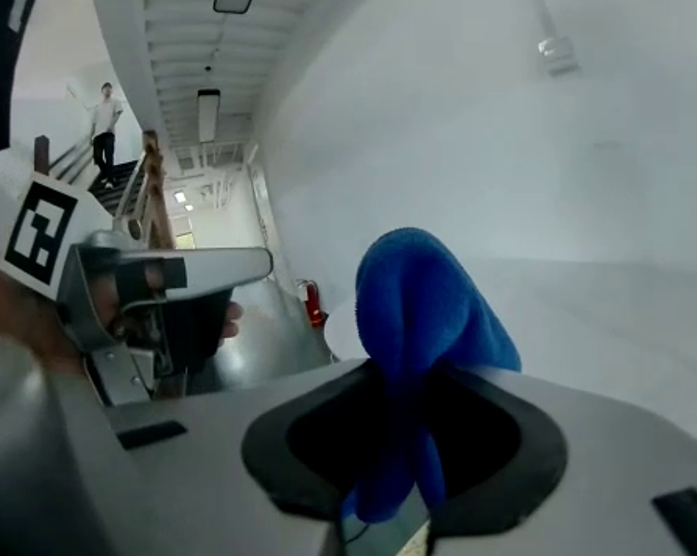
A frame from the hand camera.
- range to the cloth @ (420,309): 97 millimetres.
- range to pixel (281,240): 2814 millimetres.
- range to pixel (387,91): 785 millimetres.
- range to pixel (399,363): 101 millimetres.
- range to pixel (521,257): 580 millimetres.
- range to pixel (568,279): 473 millimetres.
